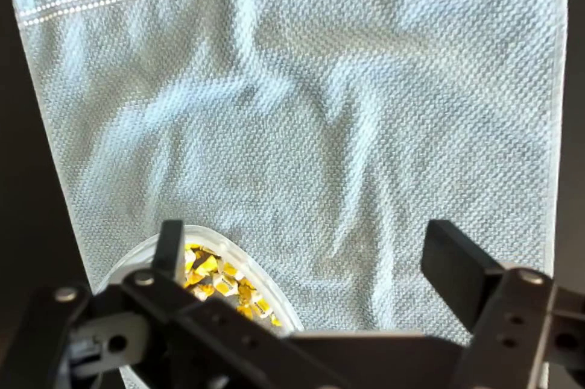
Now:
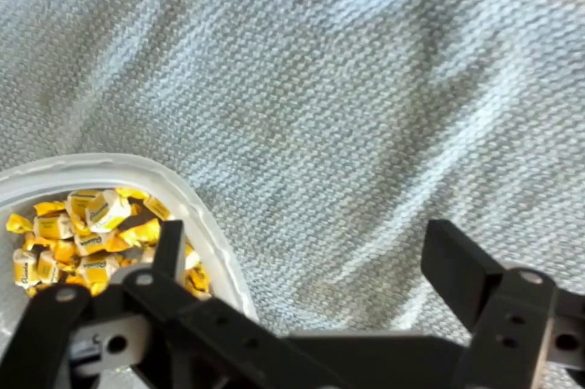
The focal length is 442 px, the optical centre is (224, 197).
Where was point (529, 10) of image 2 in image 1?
[359, 67]
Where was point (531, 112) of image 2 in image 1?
[394, 115]
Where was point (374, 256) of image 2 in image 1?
[348, 231]
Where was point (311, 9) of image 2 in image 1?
[247, 110]
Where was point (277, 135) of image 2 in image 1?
[259, 182]
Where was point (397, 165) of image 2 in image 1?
[333, 173]
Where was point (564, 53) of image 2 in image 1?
[393, 78]
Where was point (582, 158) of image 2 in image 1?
[439, 128]
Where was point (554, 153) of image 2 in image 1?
[421, 132]
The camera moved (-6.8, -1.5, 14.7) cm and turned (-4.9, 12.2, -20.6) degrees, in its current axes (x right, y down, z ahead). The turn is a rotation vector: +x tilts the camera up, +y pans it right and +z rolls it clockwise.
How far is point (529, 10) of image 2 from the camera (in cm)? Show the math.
Same point in image 1: (359, 67)
Lens distortion: small
Corrected for the turn = (359, 67) rotated by (4.9, -12.2, 20.6) degrees = (307, 72)
Disparity in x = 307 - 529 = -222 px
Pixels from centre = 307 - 224 = 83 px
Depth = (focal length * move right - pixels from centre * move ahead) / disparity = (442 * (-6.8) - 83 * 14.7) / (-222) = (-3005.6 - 1220.1) / (-222) = -4225.7 / (-222) = 19.0 cm
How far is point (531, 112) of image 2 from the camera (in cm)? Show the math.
Same point in image 1: (394, 115)
Lens distortion: small
Corrected for the turn = (394, 115) rotated by (4.9, -12.2, 20.6) degrees = (319, 128)
Disparity in x = 319 - 531 = -212 px
Pixels from centre = 319 - 224 = 95 px
Depth = (focal length * move right - pixels from centre * move ahead) / disparity = (442 * (-6.8) - 95 * 14.7) / (-212) = (-3005.6 - 1396.5) / (-212) = -4402.1 / (-212) = 20.8 cm
